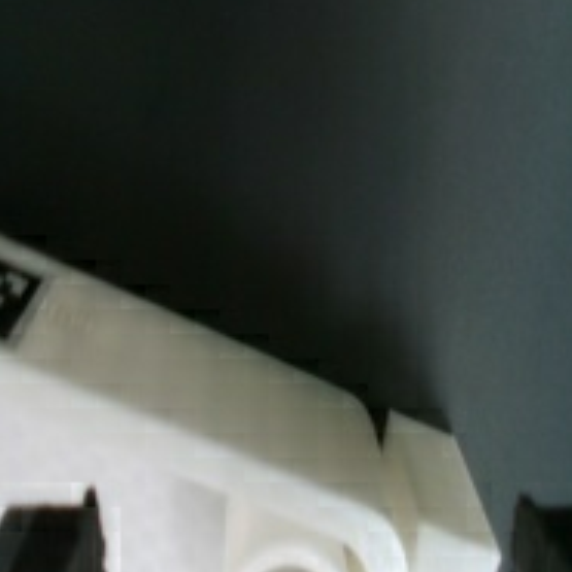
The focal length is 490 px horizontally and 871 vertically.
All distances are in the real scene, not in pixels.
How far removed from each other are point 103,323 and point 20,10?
4.6 centimetres

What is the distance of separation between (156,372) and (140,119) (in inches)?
1.42

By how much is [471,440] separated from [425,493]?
0.030m

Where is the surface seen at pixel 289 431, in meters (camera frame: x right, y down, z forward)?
(0.001, 0.020, 0.118)

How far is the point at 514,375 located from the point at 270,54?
86 millimetres

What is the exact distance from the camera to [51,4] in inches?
4.51

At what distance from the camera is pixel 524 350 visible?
14.0 cm

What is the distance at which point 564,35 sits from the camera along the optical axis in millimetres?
123

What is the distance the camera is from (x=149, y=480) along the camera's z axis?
141 mm

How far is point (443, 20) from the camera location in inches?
4.73

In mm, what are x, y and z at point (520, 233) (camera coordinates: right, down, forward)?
(63, -8, 133)

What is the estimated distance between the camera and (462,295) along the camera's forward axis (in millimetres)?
136

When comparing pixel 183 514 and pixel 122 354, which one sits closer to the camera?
pixel 122 354

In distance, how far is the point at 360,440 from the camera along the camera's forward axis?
12.7 cm

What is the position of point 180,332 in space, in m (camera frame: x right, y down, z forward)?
(-0.028, 0.007, 0.127)

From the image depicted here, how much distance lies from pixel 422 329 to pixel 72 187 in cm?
9.6

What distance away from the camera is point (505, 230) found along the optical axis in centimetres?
13.3

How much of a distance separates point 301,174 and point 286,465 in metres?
0.042

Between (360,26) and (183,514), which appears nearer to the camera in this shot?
(360,26)

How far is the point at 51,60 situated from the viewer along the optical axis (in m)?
0.117
